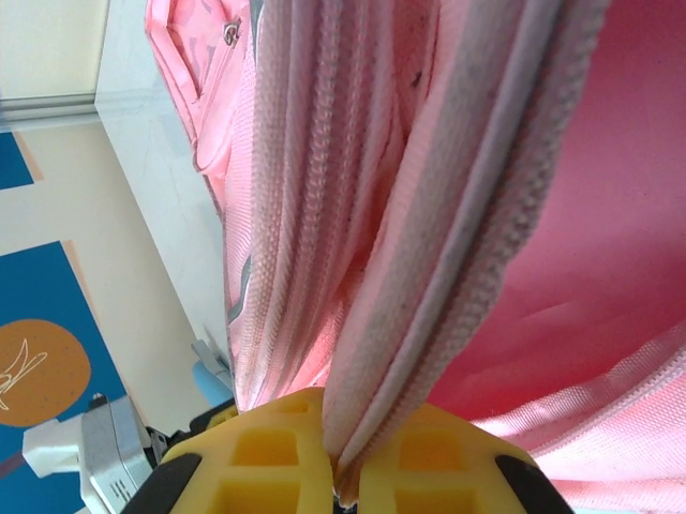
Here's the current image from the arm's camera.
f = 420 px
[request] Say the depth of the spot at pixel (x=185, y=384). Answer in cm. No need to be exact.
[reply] The depth is 76 centimeters.
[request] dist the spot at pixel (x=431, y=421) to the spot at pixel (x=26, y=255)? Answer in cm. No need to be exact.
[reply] Approximately 81 centimeters.
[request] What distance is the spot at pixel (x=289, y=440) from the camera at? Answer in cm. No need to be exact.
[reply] It's about 7 centimeters away.
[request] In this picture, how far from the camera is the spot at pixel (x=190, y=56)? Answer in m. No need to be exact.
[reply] Roughly 0.30 meters.
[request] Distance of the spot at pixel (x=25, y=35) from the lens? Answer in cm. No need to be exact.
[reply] I'd say 59 centimeters.
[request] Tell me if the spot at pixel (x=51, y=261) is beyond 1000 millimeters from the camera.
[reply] no
